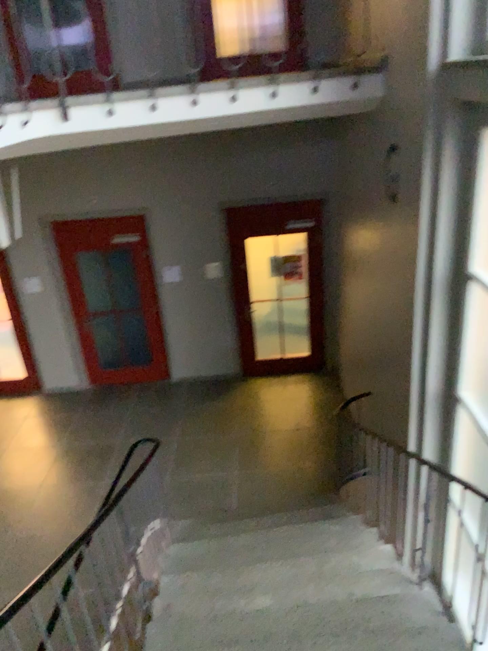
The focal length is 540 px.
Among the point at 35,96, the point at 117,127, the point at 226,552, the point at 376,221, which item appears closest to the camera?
the point at 35,96

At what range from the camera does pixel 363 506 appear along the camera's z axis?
4.44 meters

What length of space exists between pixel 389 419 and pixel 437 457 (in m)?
0.66

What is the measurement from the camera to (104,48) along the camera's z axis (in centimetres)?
328

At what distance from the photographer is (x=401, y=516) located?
152 inches

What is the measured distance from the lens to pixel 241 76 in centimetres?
362

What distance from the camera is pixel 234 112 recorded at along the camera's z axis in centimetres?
382

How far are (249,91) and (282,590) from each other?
3.32 metres

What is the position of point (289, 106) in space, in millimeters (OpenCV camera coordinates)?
(340, -1536, 3900)

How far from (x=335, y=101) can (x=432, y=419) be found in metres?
2.37

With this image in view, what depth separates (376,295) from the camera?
4.84 m

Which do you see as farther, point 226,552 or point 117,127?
point 226,552

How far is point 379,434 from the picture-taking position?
4.27 metres

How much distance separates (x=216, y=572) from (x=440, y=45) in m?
3.52

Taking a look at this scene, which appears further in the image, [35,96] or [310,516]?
[310,516]

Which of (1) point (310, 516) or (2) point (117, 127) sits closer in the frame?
(2) point (117, 127)

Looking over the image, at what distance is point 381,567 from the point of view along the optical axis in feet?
11.3

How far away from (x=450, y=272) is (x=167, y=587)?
2730 millimetres

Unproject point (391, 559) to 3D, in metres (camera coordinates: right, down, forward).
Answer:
(0.98, 1.59, 3.54)

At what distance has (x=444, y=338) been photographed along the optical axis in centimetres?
354

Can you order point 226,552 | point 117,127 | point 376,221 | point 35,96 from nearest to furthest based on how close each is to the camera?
point 35,96, point 117,127, point 226,552, point 376,221

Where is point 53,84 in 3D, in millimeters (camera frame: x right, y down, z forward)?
(-1153, -1426, 3268)

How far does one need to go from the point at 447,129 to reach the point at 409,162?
285mm
